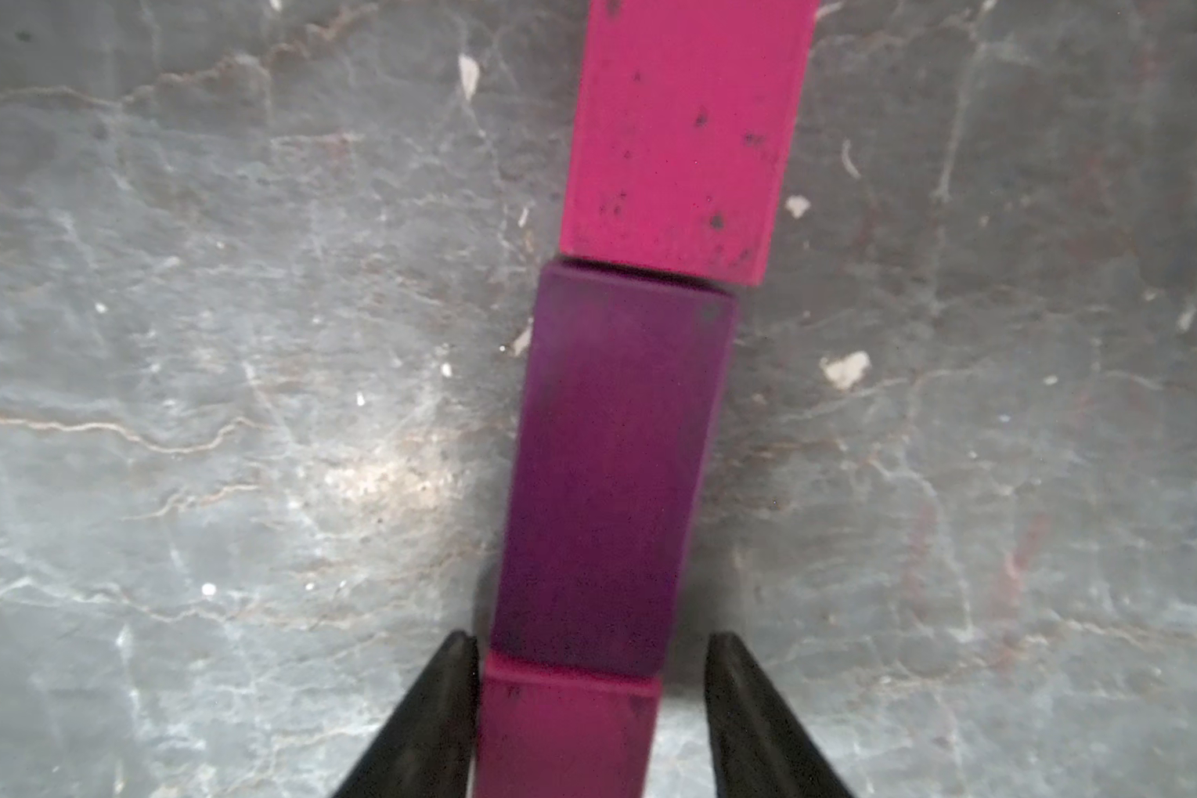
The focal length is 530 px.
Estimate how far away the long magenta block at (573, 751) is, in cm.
8.7
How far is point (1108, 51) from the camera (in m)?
0.08
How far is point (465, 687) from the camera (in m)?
0.08
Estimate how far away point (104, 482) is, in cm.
9.5
